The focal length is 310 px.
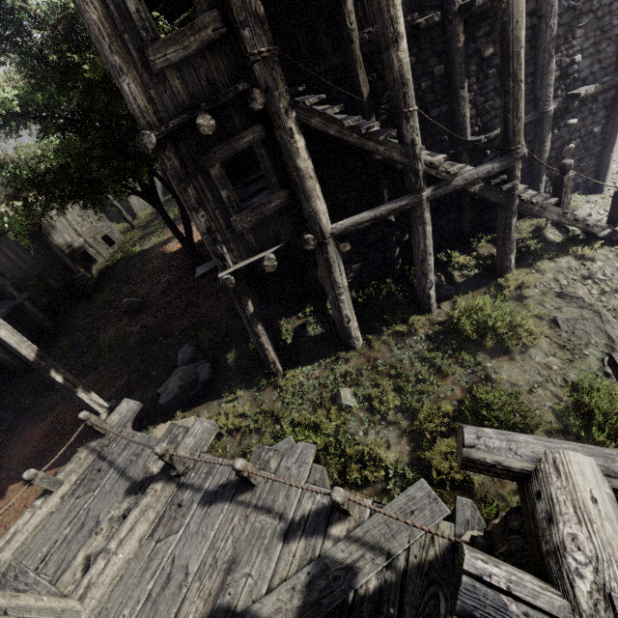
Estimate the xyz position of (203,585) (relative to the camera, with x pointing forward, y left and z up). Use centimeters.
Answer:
(403, 138, -361)

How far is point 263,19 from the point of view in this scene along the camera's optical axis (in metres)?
4.82

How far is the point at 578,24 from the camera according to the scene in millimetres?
7773

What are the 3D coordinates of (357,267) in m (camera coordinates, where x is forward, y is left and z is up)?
(10.02, -1.58, 1.33)

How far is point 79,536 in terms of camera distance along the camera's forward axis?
202 inches

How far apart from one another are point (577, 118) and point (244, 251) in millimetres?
10449

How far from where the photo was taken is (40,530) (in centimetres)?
530

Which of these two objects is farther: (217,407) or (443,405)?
(217,407)

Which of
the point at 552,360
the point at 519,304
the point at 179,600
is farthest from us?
the point at 519,304

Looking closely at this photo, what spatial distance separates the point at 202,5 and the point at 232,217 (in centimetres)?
319

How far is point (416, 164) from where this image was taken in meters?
6.44

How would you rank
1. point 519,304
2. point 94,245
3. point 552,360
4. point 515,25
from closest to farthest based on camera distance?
1. point 515,25
2. point 552,360
3. point 519,304
4. point 94,245

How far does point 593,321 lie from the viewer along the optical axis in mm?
7121

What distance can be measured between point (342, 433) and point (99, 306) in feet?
51.4

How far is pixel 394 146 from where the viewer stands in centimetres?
625

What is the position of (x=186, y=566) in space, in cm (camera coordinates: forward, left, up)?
(425, 168, -354)

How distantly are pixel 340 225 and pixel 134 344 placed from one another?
10.5 meters

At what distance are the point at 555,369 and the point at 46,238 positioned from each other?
22266 millimetres

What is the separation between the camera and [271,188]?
6258mm

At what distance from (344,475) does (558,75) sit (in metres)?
11.6

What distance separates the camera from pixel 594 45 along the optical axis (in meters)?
8.13

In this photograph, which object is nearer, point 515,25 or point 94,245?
point 515,25

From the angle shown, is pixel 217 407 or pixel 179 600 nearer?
pixel 179 600
